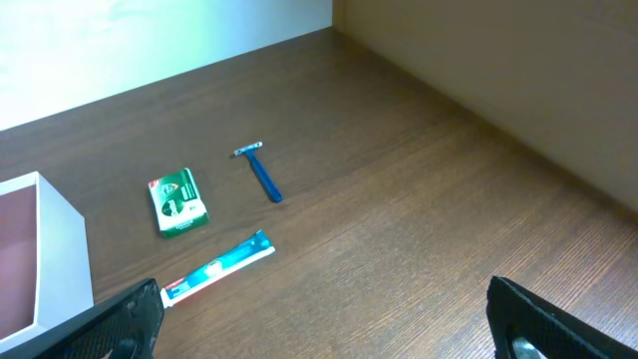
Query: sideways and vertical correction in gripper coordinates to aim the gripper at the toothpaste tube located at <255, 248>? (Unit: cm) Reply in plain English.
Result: The in-plane displacement from the gripper axis to the toothpaste tube located at <255, 248> amounts to 7.3 cm left and 16.4 cm down.
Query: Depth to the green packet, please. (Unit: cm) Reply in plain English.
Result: From the look of it, the green packet is 40.3 cm from the camera.
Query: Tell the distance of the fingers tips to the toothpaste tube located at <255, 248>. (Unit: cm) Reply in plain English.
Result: Measured at the fingertips, my distance to the toothpaste tube located at <255, 248> is 30.1 cm.
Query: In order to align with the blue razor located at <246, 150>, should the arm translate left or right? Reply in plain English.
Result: Relative to the gripper, the blue razor located at <246, 150> is on the left.
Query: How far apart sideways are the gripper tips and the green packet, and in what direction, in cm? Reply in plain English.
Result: The lateral shift required before the jaws line up with the green packet is 17.1 cm left.
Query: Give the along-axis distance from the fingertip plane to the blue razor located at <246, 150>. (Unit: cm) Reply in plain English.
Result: Looking down the gripper's axis, the fingertips are behind the blue razor located at <246, 150> by 40.0 cm.
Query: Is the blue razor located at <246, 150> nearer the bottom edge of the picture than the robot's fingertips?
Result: No.
